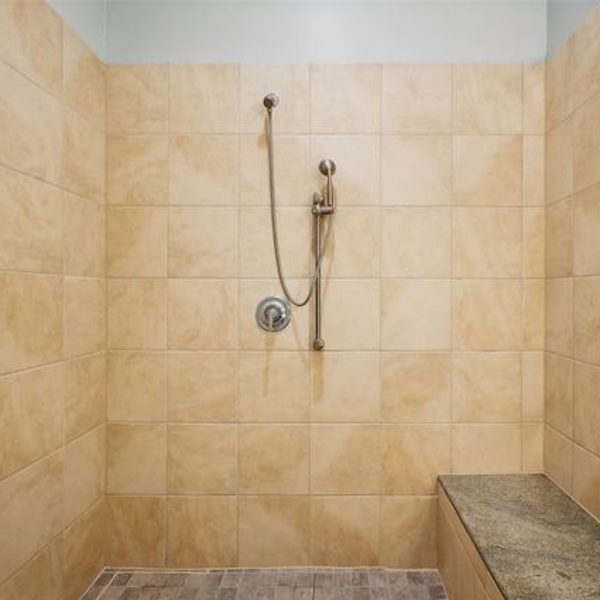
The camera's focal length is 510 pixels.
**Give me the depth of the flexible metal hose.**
2.09 meters

